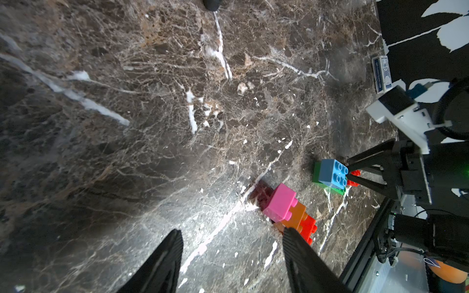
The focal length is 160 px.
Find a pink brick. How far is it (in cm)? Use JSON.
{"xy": [282, 200], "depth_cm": 17.8}
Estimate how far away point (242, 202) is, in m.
0.19
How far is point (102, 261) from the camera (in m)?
0.12
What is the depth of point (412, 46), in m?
0.53
